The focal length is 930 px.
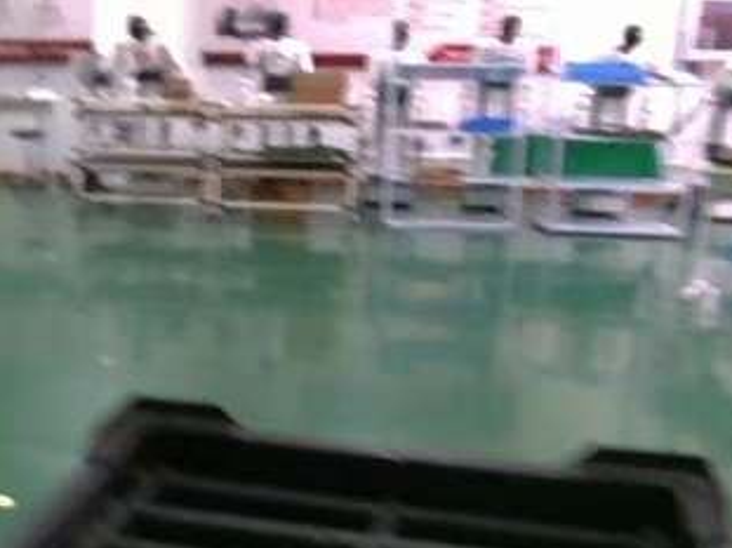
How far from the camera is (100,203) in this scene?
666.5 cm

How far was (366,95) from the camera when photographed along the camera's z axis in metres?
6.65

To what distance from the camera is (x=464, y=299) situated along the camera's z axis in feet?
14.86

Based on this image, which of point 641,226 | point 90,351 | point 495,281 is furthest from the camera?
point 641,226

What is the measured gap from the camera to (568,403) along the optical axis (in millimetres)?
3242

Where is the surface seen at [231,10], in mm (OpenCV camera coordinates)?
(-963, -1866, 6615)

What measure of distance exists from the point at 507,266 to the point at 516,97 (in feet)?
4.74

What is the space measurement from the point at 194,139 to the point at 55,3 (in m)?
1.45

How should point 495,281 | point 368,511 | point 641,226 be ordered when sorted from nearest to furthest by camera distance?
point 368,511 < point 495,281 < point 641,226

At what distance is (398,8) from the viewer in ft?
21.43

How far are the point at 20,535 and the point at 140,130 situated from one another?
633.9cm

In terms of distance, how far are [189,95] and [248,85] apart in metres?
0.42

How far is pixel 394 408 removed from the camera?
3092 millimetres

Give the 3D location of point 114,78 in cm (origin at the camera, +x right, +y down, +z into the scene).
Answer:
(-177.9, -138.3, 643.9)

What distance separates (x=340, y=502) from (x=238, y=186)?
6.10 meters

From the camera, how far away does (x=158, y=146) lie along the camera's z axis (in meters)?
6.45

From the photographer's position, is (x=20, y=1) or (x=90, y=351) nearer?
(x=90, y=351)

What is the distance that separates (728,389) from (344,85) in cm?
367.1

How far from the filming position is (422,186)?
6526 millimetres

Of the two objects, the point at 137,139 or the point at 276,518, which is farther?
the point at 137,139

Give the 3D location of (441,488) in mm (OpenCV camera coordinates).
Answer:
(42, 121, 526)

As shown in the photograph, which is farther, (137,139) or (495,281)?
(137,139)

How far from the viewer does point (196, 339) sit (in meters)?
3.65
